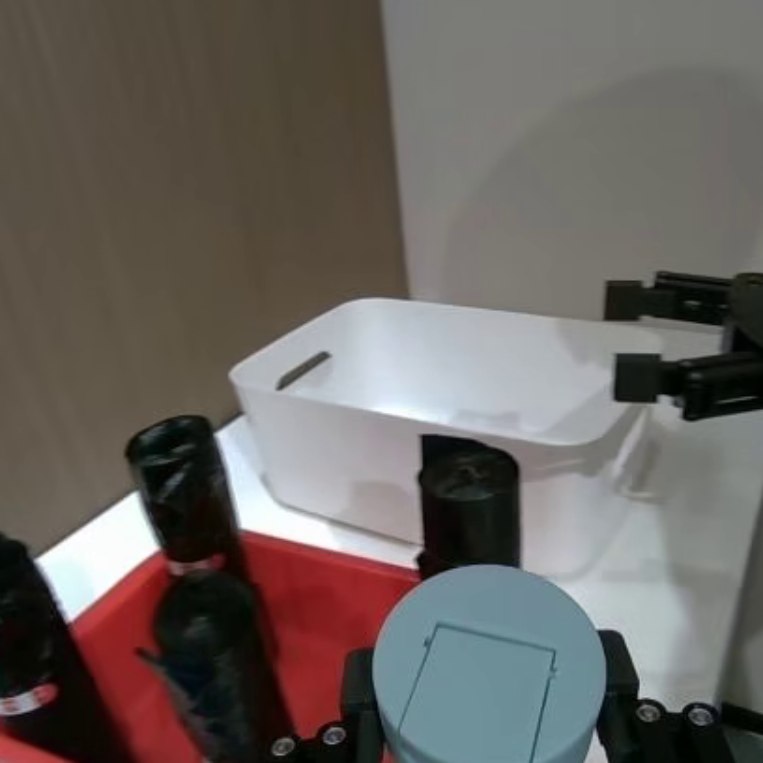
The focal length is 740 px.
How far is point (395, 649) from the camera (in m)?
0.163
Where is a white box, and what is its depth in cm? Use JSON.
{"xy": [517, 382], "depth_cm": 66.4}
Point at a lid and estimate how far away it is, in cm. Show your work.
Pixel: (487, 657)
Opposite edges: (380, 705), (604, 677)
Apparent span = sqrt((604 - 380)^2 + (705 - 677)^2) = 226 px
Real span ≈ 4.8 cm
Distance = focal length * real span / apparent span = 740 * 4.8 / 226 = 15.7 cm
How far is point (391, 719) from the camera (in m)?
0.155
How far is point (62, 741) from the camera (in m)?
0.338
